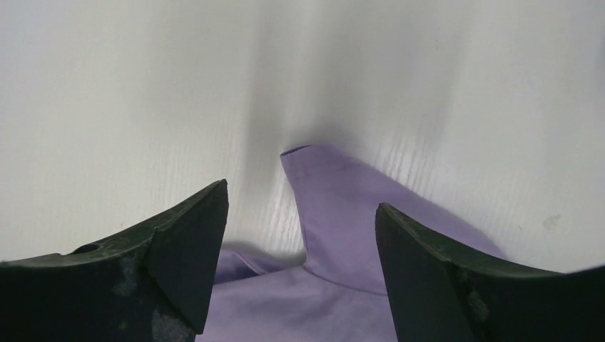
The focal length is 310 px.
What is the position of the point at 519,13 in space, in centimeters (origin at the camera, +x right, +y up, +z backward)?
(13.8, 10.2, -19.6)

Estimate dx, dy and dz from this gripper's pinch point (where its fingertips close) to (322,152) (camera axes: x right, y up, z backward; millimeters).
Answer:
(16, 31, -69)

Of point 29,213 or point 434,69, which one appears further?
point 29,213

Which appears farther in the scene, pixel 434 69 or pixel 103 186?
pixel 103 186

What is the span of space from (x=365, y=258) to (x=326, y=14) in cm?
17.5

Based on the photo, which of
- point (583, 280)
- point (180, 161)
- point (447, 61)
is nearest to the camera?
point (583, 280)

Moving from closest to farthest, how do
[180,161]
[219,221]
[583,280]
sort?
1. [583,280]
2. [219,221]
3. [180,161]

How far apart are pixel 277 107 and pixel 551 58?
18.3 centimetres

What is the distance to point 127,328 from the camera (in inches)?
2.69

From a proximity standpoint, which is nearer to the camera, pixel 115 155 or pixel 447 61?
pixel 447 61

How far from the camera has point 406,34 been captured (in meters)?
0.203

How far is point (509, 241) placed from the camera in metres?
0.223

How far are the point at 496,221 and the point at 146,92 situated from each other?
26.9cm

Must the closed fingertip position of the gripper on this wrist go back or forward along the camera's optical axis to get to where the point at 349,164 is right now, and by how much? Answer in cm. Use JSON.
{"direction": "forward", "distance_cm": 7.1}

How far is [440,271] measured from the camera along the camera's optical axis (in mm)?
77

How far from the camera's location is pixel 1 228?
249mm

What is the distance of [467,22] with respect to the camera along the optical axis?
7.82 inches

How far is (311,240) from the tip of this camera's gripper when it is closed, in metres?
0.090

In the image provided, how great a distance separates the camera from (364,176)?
8.71 inches

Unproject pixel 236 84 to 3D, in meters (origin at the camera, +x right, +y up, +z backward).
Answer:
(-0.048, 0.061, -0.216)

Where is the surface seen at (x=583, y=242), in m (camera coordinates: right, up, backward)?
(0.201, -0.051, -0.220)

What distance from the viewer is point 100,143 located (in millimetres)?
230

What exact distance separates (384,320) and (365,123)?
154 millimetres

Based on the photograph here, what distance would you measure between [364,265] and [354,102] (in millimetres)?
121

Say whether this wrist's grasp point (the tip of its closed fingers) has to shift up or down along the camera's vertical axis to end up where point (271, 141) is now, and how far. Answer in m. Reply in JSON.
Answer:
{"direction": "up", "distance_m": 0.039}

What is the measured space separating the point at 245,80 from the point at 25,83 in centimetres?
16.5

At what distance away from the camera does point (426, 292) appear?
8.6cm
